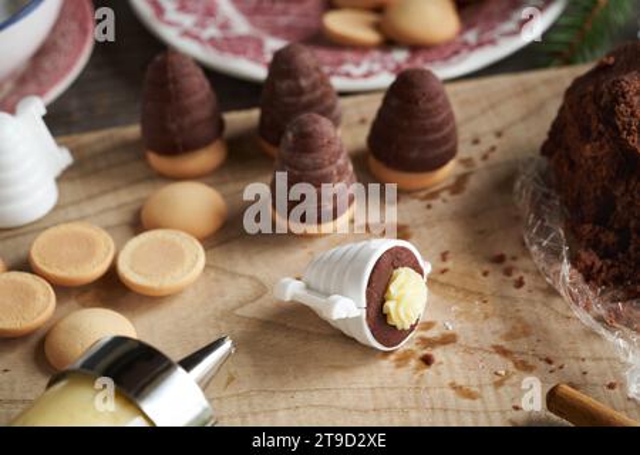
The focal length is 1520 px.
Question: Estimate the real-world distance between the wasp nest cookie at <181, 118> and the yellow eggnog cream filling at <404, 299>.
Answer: Approx. 12.9 cm

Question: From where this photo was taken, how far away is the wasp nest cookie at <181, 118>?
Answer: Approx. 61.6 cm

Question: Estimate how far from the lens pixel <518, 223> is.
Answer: Approx. 61.9 cm

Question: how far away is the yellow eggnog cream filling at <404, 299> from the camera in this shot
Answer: Approx. 55.1 cm

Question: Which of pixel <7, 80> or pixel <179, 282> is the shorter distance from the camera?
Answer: Pixel <179, 282>

